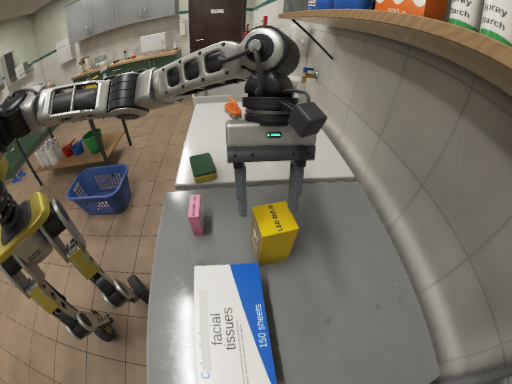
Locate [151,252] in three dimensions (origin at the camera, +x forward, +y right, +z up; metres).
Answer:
(1.285, -0.720, -0.417)

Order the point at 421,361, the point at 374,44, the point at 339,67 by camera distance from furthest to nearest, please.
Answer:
the point at 339,67
the point at 374,44
the point at 421,361

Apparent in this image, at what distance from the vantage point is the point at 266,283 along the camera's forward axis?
0.377m

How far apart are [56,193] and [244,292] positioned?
2538 mm

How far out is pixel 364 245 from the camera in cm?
44.1

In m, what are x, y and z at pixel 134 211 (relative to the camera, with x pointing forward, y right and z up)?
(1.520, -0.996, -0.160)

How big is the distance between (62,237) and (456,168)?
2328 millimetres

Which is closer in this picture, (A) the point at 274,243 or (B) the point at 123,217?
(A) the point at 274,243

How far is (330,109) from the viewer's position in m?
0.795

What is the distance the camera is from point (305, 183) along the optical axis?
61.4 centimetres

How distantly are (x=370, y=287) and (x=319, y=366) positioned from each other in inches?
7.70

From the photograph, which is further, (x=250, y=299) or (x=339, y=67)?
(x=339, y=67)

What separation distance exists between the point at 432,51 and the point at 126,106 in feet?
1.947

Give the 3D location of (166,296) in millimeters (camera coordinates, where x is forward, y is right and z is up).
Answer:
(341, -171, -199)

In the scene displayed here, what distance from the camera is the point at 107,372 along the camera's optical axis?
0.663 meters

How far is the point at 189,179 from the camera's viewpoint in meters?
0.571

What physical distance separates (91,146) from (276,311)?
223.9cm

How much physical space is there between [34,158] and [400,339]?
4417 millimetres

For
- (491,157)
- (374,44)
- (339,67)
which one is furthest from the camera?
(339,67)

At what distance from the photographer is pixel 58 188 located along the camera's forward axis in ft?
5.360

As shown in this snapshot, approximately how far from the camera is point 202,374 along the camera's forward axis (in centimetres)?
20.8

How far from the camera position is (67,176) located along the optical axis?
1776 mm

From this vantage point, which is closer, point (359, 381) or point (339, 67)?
point (359, 381)
